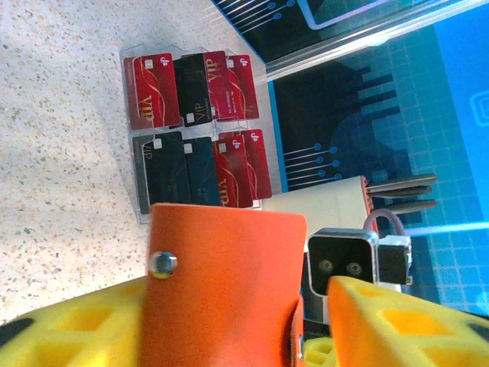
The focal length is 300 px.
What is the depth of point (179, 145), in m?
0.33
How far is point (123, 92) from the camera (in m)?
0.33
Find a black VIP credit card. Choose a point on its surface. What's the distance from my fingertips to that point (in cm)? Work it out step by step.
Where the fingertips would meet: pixel (248, 292), depth ≈ 9.3 cm
Black VIP credit card: pixel (199, 152), depth ≈ 33.7 cm
Forward = object depth − fingertip depth = 33.7 − 9.3 = 24.4 cm
Right of the fingertips ≈ -5.2 cm
Down from the fingertips ≈ -6.9 cm
Straight-line distance = √(forward² + right² + down²) = √(24.4² + (-5.2)² + (-6.9)²) = 25.9 cm
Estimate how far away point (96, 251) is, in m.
0.27
